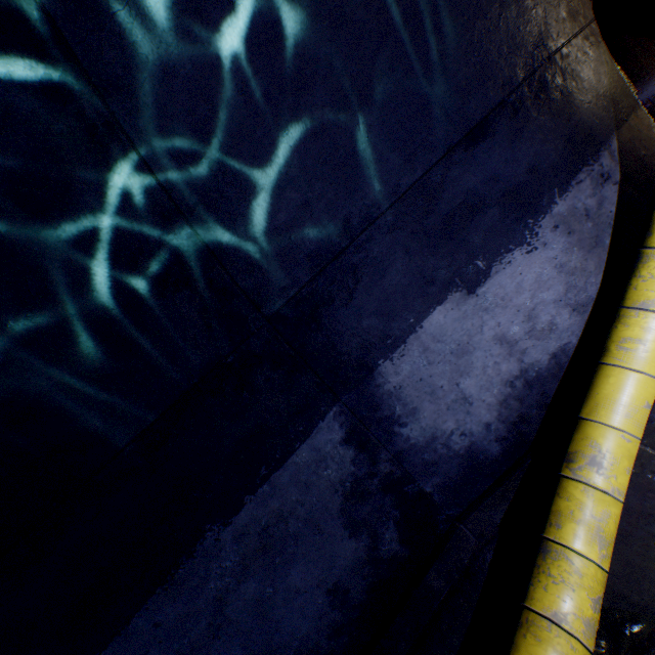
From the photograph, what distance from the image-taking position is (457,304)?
2.94 m

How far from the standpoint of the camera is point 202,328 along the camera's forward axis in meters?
2.52

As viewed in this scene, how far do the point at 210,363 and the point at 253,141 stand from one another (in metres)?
1.64

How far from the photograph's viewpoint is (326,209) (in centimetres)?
263

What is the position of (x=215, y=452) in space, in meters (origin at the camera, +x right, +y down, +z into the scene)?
(-0.88, 0.98, 2.57)

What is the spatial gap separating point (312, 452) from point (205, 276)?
1.68m

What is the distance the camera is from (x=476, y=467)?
3.03 meters

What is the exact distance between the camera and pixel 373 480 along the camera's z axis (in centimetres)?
290

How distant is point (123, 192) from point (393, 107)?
200cm

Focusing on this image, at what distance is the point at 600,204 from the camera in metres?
2.87

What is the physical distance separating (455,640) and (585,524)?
1.36m

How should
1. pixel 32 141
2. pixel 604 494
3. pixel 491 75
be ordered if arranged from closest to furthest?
pixel 32 141 < pixel 604 494 < pixel 491 75

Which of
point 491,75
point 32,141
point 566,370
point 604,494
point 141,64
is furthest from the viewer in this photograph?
point 566,370

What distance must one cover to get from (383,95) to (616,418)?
2.95 metres

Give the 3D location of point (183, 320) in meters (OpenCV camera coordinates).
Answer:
(-1.07, -0.05, 2.44)

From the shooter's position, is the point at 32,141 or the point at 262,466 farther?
the point at 262,466

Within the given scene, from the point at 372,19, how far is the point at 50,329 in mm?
2855

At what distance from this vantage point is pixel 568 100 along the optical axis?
9.11 feet

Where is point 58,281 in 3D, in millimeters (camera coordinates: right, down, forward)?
(-1597, -271, 1946)

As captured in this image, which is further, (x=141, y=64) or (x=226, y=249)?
(x=226, y=249)

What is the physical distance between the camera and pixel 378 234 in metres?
2.79

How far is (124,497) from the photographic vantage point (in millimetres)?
2342

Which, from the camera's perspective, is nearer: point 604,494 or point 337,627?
point 604,494
